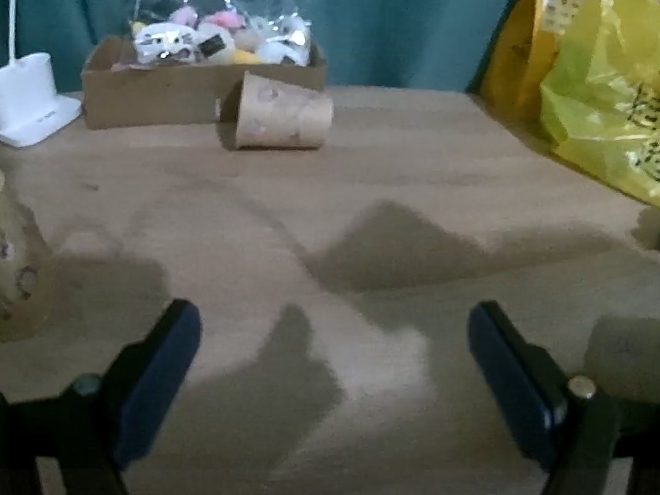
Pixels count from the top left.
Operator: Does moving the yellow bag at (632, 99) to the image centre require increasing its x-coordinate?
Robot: no
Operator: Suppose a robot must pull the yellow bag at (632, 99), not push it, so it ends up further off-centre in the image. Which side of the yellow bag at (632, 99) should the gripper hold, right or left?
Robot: right
